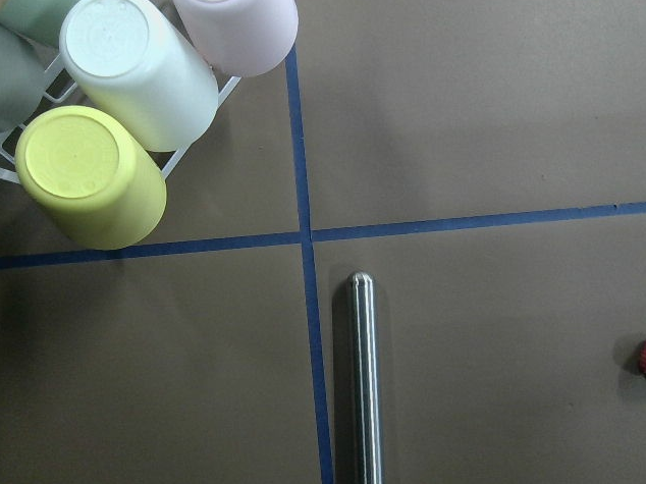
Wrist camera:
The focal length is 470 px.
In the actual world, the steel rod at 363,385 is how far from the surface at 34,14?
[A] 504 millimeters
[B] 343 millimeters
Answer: [B]
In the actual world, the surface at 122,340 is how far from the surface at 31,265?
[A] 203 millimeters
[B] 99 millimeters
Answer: [B]
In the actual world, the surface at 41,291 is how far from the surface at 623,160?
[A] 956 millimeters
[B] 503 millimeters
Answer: [B]
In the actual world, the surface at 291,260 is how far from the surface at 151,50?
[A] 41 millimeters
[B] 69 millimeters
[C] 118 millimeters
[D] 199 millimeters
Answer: [D]
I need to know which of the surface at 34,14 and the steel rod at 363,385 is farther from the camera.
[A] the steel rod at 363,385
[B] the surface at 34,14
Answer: [A]
